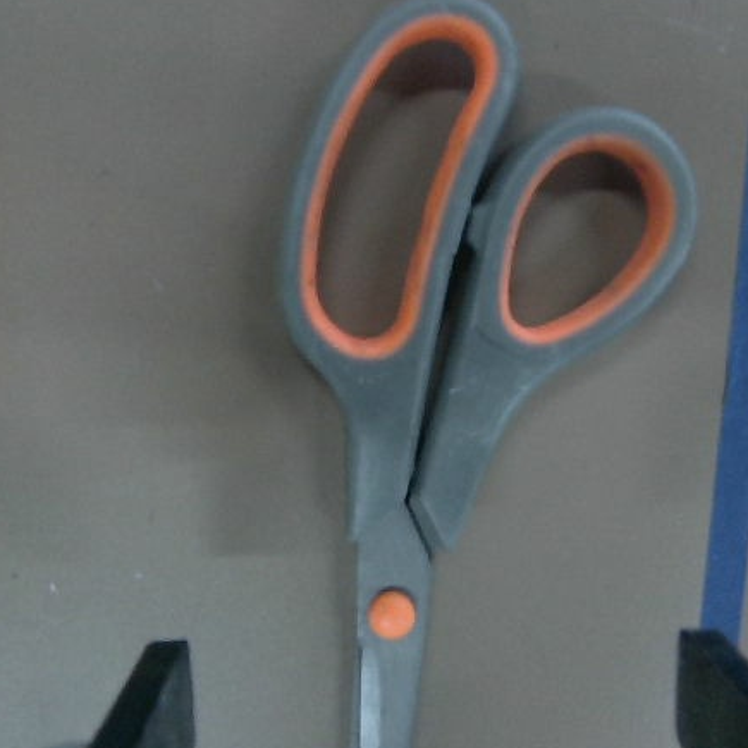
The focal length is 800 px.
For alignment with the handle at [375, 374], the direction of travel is left.
